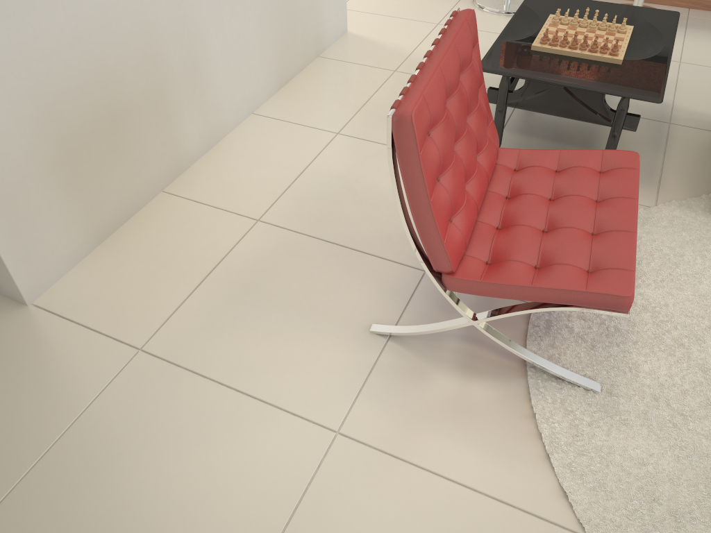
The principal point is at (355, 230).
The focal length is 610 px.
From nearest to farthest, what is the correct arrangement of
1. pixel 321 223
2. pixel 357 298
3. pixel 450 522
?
pixel 450 522 → pixel 357 298 → pixel 321 223

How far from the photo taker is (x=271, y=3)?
9.66 feet

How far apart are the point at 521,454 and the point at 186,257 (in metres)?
1.33

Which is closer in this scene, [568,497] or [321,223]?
[568,497]

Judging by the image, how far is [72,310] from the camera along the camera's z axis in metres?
2.08

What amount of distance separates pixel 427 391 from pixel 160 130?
1483mm

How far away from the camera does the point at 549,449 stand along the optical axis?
1.64 meters

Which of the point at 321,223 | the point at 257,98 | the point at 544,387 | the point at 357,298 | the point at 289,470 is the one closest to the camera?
the point at 289,470

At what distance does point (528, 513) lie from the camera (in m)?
1.53

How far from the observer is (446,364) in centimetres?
187

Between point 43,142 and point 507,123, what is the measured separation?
198 centimetres

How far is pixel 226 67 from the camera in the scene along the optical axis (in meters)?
2.76

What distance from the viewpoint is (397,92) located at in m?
3.18

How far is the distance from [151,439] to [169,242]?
0.83 meters

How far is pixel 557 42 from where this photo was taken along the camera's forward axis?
2.57 metres

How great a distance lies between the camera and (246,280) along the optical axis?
2.17m

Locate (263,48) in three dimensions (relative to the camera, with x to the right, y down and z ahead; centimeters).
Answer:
(-45, -88, 299)

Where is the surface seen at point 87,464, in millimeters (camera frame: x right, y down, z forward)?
(-721, 630, 1652)

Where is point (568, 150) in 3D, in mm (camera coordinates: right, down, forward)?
(723, -270, 2089)

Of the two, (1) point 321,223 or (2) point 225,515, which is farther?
(1) point 321,223

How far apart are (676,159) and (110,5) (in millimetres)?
2341

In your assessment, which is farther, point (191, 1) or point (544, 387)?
point (191, 1)

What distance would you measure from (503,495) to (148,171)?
177 centimetres
